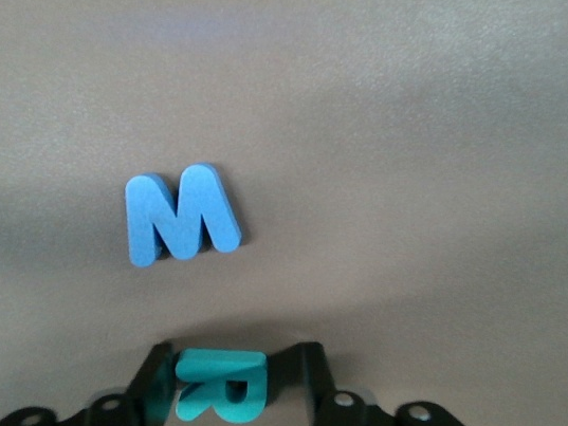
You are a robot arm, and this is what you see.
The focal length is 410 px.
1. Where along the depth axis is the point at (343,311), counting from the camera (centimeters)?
Around 15.3 cm.
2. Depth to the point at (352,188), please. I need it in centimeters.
Around 14.5 cm.
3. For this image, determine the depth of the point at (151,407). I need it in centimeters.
Around 12.6 cm.
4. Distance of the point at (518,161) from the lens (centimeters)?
Around 14.3 cm.
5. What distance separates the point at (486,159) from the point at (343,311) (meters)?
Around 0.073 m.
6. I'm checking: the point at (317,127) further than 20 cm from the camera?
No.
